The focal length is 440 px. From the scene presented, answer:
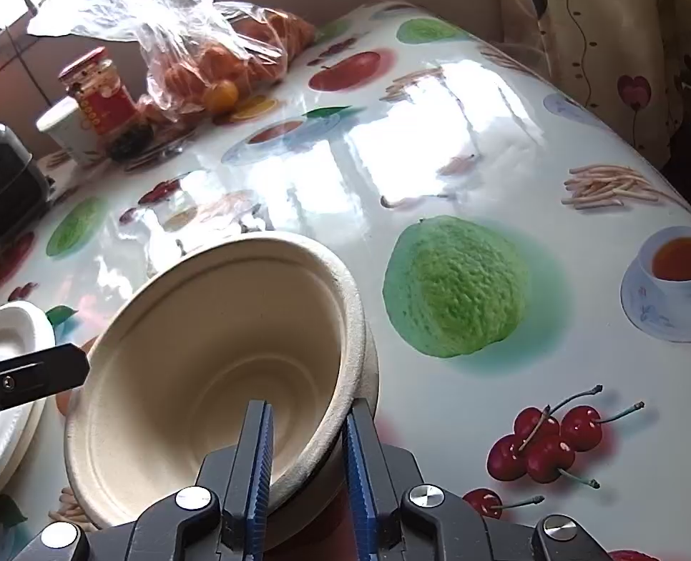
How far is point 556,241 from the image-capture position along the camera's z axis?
0.210 metres

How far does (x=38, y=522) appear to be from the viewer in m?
0.180

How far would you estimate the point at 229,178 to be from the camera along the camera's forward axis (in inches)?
13.80

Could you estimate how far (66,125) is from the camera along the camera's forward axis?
0.446 meters

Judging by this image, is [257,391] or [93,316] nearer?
[257,391]

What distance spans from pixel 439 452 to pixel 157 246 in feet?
0.837

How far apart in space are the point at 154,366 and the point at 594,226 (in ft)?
0.751

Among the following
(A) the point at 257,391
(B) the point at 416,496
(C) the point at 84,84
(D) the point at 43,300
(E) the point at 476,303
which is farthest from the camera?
(C) the point at 84,84

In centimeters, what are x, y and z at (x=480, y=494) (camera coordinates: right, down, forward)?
(5.3, 8.0, 14.8)

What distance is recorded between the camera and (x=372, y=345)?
0.140 meters

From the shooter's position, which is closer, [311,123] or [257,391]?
[257,391]

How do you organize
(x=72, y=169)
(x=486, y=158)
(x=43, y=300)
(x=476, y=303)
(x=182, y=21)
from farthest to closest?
1. (x=72, y=169)
2. (x=182, y=21)
3. (x=43, y=300)
4. (x=486, y=158)
5. (x=476, y=303)

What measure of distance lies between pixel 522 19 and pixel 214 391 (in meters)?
0.715

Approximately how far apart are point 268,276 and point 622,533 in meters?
0.174

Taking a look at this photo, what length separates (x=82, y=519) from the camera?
0.178 meters

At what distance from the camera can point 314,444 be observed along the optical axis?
0.108m

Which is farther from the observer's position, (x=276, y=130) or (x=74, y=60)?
(x=74, y=60)

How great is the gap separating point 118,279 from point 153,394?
0.532ft

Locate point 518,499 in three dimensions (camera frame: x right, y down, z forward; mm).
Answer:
(67, 80, 141)

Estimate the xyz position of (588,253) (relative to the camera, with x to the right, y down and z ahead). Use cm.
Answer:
(12.3, -1.5, 19.8)

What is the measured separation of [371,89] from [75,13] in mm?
397

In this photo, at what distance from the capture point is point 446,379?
0.606 ft

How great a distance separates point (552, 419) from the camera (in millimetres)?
156
